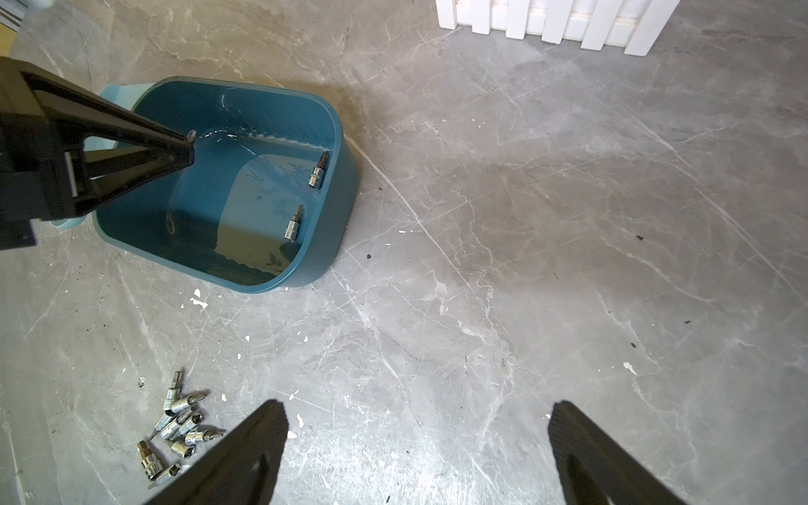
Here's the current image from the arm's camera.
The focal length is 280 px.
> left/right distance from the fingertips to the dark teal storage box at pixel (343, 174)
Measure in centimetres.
6.0cm left
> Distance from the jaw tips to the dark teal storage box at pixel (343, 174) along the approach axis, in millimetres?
186mm
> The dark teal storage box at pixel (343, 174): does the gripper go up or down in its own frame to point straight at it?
up
